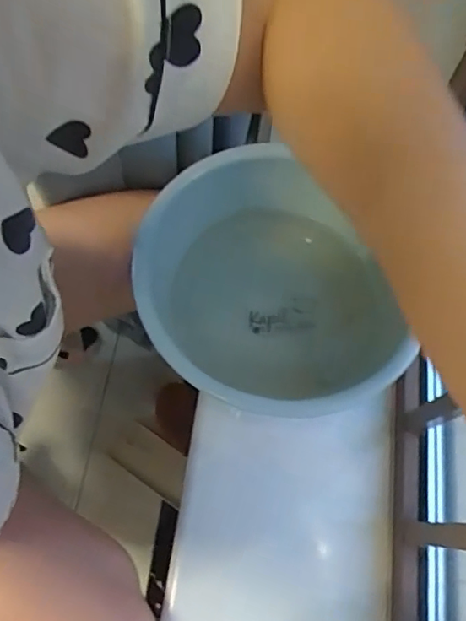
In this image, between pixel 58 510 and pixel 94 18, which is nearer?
pixel 94 18

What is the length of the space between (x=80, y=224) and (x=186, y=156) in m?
0.160

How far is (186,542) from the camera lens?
53.5 cm

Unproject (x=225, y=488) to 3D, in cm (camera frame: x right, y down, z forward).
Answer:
(-0.8, 19.4, 56.4)

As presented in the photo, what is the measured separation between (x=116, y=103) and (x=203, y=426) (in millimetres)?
405

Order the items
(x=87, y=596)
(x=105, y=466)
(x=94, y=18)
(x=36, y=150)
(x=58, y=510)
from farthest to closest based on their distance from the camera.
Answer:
(x=105, y=466) → (x=58, y=510) → (x=87, y=596) → (x=36, y=150) → (x=94, y=18)

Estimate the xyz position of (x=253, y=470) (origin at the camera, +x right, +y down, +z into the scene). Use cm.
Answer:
(2.3, 17.8, 57.6)

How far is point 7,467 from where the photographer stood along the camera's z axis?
1.145 ft

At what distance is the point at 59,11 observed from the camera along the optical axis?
211mm

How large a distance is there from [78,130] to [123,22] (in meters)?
0.059

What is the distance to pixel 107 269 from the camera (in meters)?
0.622

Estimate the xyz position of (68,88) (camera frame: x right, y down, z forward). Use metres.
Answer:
(-0.074, -0.100, 0.233)

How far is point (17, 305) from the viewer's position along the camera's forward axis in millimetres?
285

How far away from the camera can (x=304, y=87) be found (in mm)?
224

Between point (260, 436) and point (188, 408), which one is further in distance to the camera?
point (188, 408)

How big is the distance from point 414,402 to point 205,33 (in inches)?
17.38

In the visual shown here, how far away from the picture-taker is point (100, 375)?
0.915 m

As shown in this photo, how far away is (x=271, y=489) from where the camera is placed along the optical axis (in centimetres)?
57.1

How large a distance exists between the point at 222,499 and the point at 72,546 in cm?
15.8

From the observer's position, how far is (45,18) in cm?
21.2

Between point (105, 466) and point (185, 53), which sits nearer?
point (185, 53)

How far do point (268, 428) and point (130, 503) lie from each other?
381 millimetres

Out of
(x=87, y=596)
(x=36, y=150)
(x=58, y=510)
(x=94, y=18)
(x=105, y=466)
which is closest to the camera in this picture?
(x=94, y=18)
